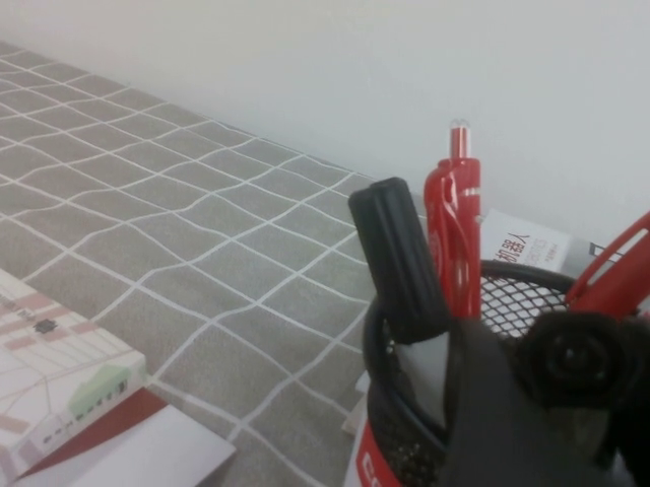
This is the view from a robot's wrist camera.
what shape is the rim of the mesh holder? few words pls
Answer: Round, like a ring
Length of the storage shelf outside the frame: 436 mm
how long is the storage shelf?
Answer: The storage shelf is 436 mm long.
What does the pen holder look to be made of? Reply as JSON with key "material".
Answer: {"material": "metal mesh"}
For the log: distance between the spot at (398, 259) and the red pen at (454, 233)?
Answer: approx. 27 mm
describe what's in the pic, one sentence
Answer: A black mesh holder with red pens and a black-capped item stands on a grey cloth with a white grid pattern, with a patterned box and some paper to the left and a plain pale wall behind.
